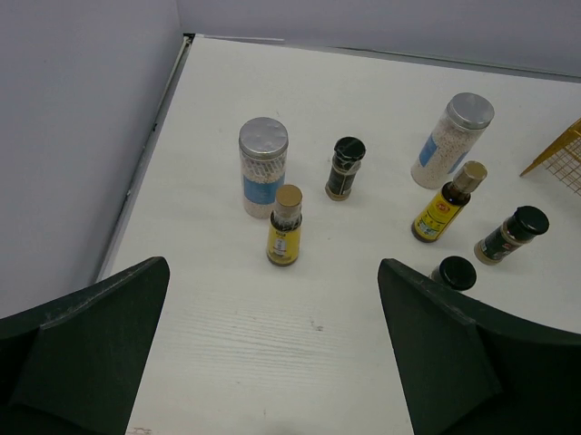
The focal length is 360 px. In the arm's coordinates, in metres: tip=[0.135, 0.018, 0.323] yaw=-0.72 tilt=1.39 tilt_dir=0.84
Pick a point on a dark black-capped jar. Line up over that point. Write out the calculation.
Dark black-capped jar: pixel (527, 224)
Where the gripper would land: (268, 366)
Gap right in the picture ≈ 0.306 m
Gap up in the picture ≈ 0.149 m
Picture right, in the arm's axes = (cos(yaw), sin(yaw)) = (cos(-0.72), sin(-0.72)) = (0.752, -0.659)
Picture up, in the arm's axes = (-sin(yaw), cos(yaw)) = (0.659, 0.752)
Move = gap right * picture right + gap up * picture up = 0.306 * (0.752, -0.659) + 0.149 * (0.659, 0.752) = (0.328, -0.090) m
Target = tip + move = (0.135, 0.018) + (0.328, -0.090) = (0.463, -0.072) m
Length of the move = sqrt(0.328^2 + (-0.090)^2) = 0.340 m
Lined up before the move (within 0.02 m)? 0.340 >= 0.02, so no
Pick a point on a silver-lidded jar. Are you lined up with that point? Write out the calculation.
Silver-lidded jar: pixel (263, 140)
Where the gripper would land: (268, 366)
Gap right in the picture ≈ -0.014 m
Gap up in the picture ≈ 0.223 m
Picture right, in the arm's axes = (cos(yaw), sin(yaw)) = (cos(-0.72), sin(-0.72)) = (0.752, -0.659)
Picture up, in the arm's axes = (-sin(yaw), cos(yaw)) = (0.659, 0.752)
Move = gap right * picture right + gap up * picture up = -0.014 * (0.752, -0.659) + 0.223 * (0.659, 0.752) = (0.136, 0.177) m
Target = tip + move = (0.135, 0.018) + (0.136, 0.177) = (0.271, 0.195) m
Length of the move = sqrt(0.136^2 + 0.177^2) = 0.223 m
Lined up (within 0.02 m)? 0.223 >= 0.02, so no
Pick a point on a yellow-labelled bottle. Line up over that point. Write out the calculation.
Yellow-labelled bottle: pixel (430, 224)
Where the gripper would land: (268, 366)
Gap right in the picture ≈ 0.216 m
Gap up in the picture ≈ 0.177 m
Picture right, in the arm's axes = (cos(yaw), sin(yaw)) = (cos(-0.72), sin(-0.72)) = (0.752, -0.659)
Picture up, in the arm's axes = (-sin(yaw), cos(yaw)) = (0.659, 0.752)
Move = gap right * picture right + gap up * picture up = 0.216 * (0.752, -0.659) + 0.177 * (0.659, 0.752) = (0.279, -0.009) m
Target = tip + move = (0.135, 0.018) + (0.279, -0.009) = (0.414, 0.009) m
Length of the move = sqrt(0.279^2 + (-0.009)^2) = 0.279 m
Lined up before the move (within 0.02 m)? 0.279 >= 0.02, so no
